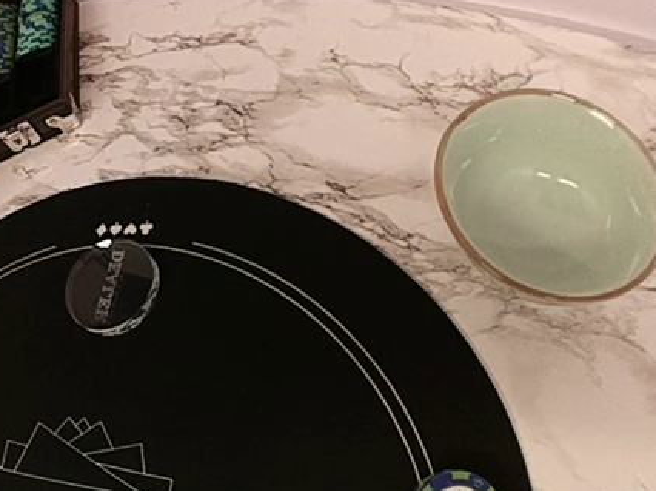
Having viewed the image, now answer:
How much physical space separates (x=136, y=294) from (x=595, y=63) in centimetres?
36.1

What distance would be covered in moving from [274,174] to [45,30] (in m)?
0.27

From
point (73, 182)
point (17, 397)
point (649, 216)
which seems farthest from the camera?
point (73, 182)

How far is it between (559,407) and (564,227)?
95mm

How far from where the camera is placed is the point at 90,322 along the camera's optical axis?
0.29 meters

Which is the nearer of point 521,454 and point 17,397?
point 521,454

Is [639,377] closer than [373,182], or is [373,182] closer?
[639,377]

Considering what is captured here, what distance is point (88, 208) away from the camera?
0.33 metres

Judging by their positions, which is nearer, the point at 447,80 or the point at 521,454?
the point at 521,454

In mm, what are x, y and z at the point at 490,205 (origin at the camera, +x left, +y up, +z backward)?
(-85, 21, -270)

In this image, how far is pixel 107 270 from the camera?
0.983 ft

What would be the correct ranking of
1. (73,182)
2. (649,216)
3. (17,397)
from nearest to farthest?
(649,216) < (17,397) < (73,182)

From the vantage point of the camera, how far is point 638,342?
0.26m

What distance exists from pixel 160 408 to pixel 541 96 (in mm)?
262

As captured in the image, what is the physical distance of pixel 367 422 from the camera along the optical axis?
25.1 cm

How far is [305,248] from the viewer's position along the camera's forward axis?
0.30m

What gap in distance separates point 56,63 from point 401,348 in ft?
1.12

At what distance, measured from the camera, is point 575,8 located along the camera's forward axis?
1.258ft

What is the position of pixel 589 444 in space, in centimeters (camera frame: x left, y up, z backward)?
(-13.5, -9.7, -23.6)

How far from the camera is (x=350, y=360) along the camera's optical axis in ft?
0.88

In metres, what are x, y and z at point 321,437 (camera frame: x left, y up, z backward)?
(0.002, -0.094, -0.249)

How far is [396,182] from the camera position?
319mm

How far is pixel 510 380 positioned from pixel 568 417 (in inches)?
1.47
